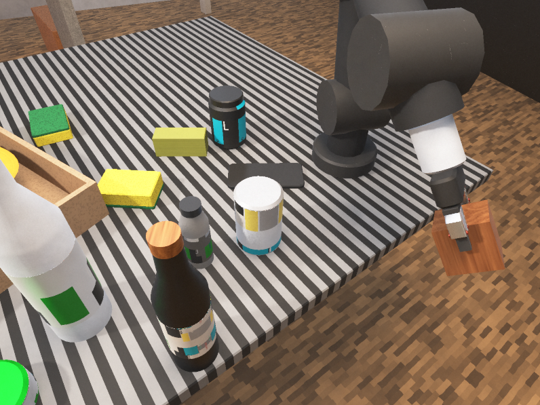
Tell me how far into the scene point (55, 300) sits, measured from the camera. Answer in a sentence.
Its depth is about 42 centimeters.
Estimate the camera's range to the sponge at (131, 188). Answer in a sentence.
It's about 65 centimeters away.
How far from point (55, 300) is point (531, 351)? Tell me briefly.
About 138 centimeters, straight-line.
